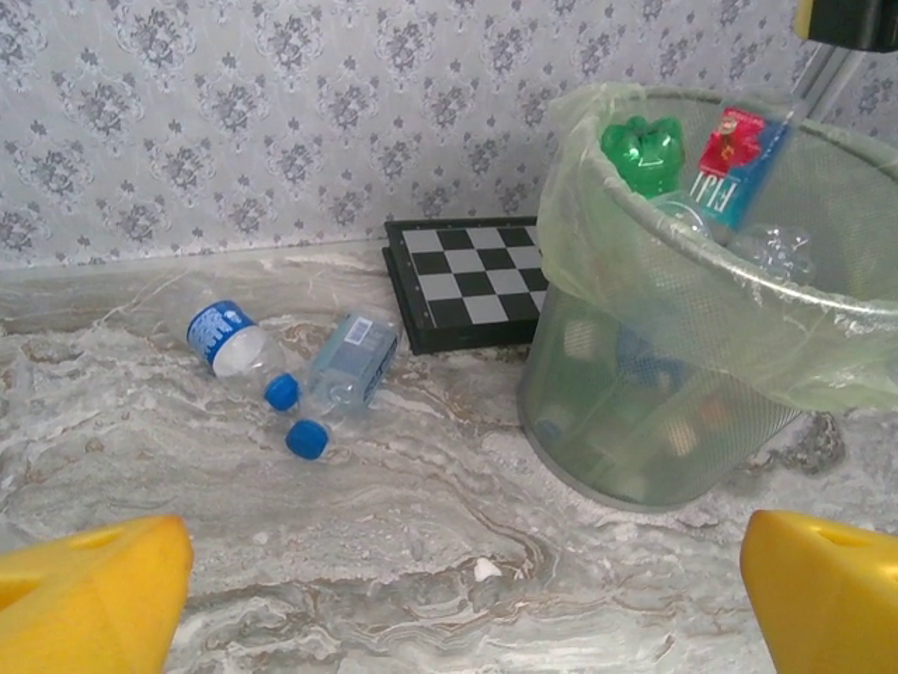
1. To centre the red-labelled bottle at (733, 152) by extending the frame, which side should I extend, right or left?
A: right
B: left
A
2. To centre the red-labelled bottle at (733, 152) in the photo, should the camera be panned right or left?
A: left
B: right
B
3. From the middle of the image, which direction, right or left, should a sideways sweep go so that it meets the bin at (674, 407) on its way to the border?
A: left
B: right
B
